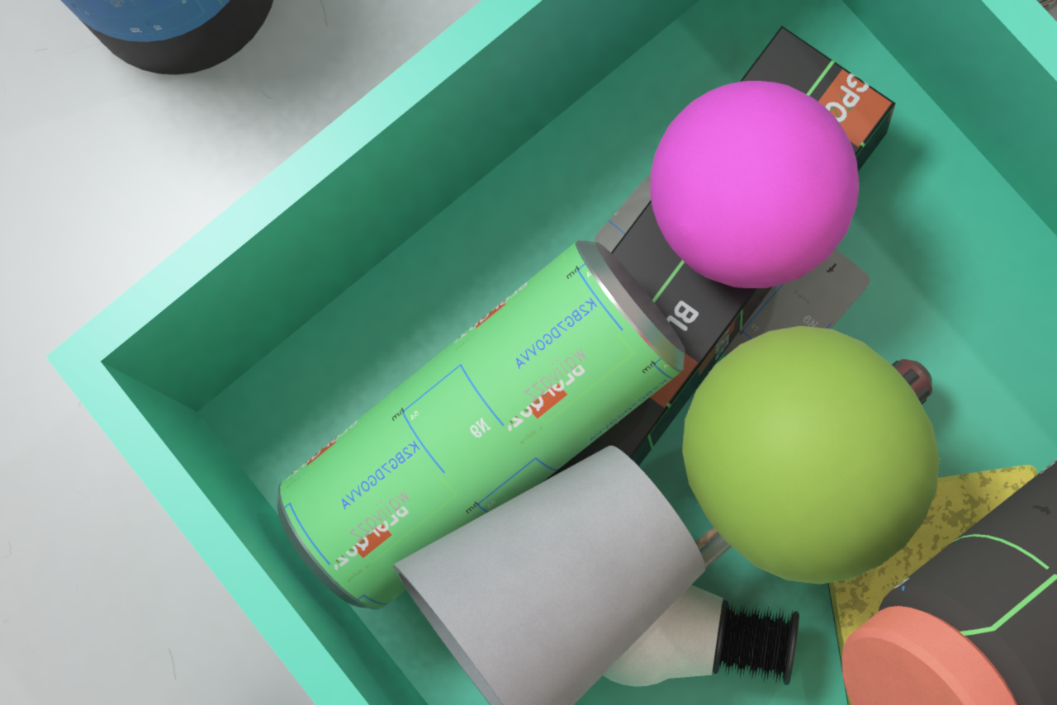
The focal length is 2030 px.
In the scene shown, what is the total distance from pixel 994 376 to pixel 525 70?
197 mm

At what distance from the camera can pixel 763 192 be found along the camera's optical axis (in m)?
0.62

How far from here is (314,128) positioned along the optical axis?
2.465ft

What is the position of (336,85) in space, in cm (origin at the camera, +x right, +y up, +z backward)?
(-7.1, 9.9, -75.3)

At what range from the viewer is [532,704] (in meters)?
0.60

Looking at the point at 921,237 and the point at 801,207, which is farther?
the point at 921,237

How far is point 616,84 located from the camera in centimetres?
74.0

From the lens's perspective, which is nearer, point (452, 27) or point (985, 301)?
point (452, 27)

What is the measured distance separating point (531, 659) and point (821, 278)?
0.20 metres

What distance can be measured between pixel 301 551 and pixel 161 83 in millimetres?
212

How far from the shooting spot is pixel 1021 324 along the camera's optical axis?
0.71 meters

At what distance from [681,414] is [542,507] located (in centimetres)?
11.4

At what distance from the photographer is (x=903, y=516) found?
0.61m

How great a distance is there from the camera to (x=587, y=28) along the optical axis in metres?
0.68

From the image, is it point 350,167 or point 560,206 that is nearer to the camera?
point 350,167

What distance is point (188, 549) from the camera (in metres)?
0.73

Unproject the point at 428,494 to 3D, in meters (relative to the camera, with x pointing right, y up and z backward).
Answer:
(-0.031, -0.044, -0.633)
